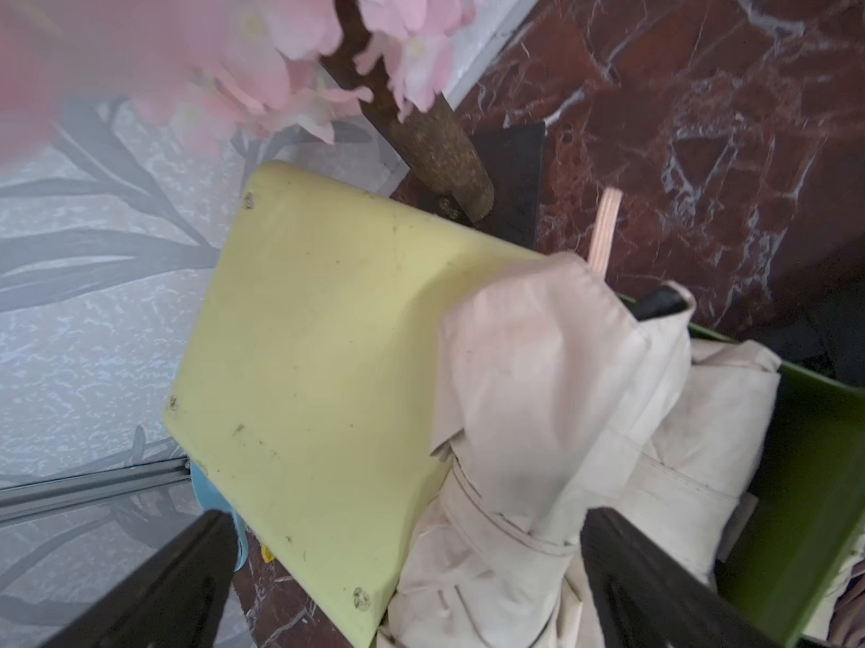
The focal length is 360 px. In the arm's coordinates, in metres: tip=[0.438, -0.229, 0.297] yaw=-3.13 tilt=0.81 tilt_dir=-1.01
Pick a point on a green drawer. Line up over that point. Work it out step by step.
Green drawer: pixel (817, 475)
Spot straight below the gripper: (467, 489)
Offset right in the image ~ 0.116 m
Offset up in the image ~ 0.004 m
Image right, in the arm's axes = (cos(yaw), sin(yaw)) = (cos(-3.13), sin(-3.13)) = (-1.000, -0.012)
Image up, in the arm's axes = (-sin(yaw), cos(yaw)) = (0.012, -1.000)
Move = offset right * image right + offset up * image up = 0.116 * (-1.000, -0.012) + 0.004 * (0.012, -1.000) = (-0.116, -0.005) m
Goal = tip + move = (0.438, -0.229) + (-0.116, -0.005) = (0.322, -0.234) m
Distance to move = sqrt((-0.116)**2 + (-0.005)**2) = 0.116 m
Lined up before moving (within 0.02 m)? 0.116 >= 0.02, so no
